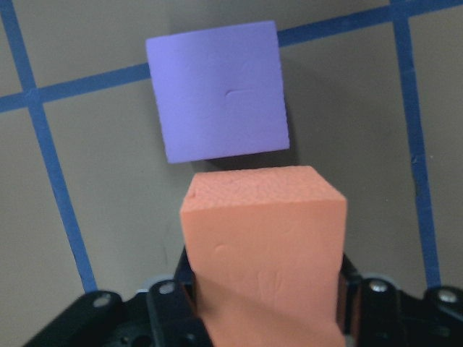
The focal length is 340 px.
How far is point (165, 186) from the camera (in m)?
0.231
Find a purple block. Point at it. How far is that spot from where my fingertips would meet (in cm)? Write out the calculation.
Where the fingertips would meet: at (261, 254), depth ≈ 15.9 cm
Purple block: at (218, 81), depth ≈ 15.9 cm
Ahead = object depth - fingertip depth = 15.9 - 15.9 = 0.0 cm
Right of the fingertips ≈ -2.1 cm
Down from the fingertips ≈ -8.1 cm
Straight-line distance = sqrt(ahead^2 + right^2 + down^2) = sqrt(0.0^2 + (-2.1)^2 + (-8.1)^2) = 8.4 cm
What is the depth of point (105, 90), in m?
0.220
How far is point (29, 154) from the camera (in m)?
0.228
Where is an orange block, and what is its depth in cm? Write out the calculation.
Pixel: (264, 228)
Edge pixels: (188, 256), (341, 256)
Size in pixels = 341 - 188 = 153 px
Real size ≈ 5.4 cm
Depth = focal length * real size / size in pixels = 340 * 5.4 / 153 = 12.0 cm
